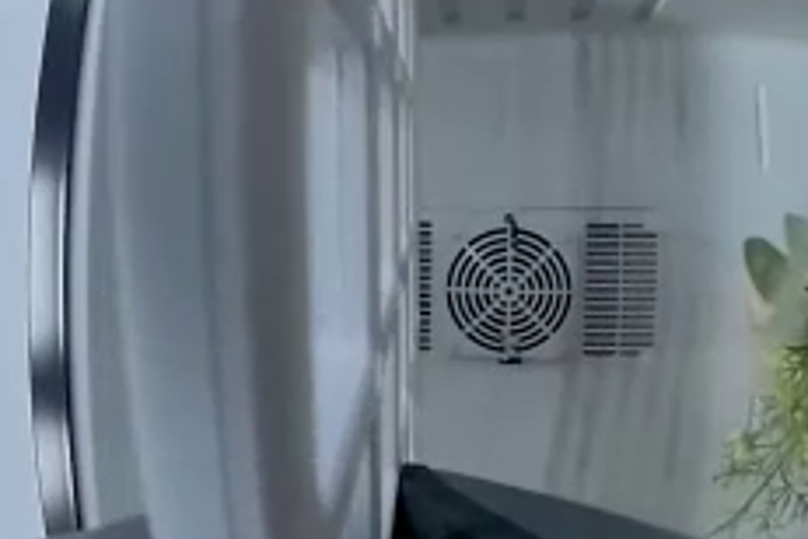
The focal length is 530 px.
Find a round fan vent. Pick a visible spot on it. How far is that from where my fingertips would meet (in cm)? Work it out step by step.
Where the fingertips would meet: pixel (356, 470), depth: about 10.7 cm
Round fan vent: pixel (512, 274), depth: about 33.2 cm
Forward = object depth - fingertip depth = 33.2 - 10.7 = 22.5 cm
Right of the fingertips: about 8.6 cm
Down from the fingertips: about -1.9 cm
Distance = sqrt(forward^2 + right^2 + down^2) = sqrt(22.5^2 + 8.6^2 + (-1.9)^2) = 24.2 cm
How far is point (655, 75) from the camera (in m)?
0.330
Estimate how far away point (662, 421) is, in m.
0.327
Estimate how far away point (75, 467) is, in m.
0.163
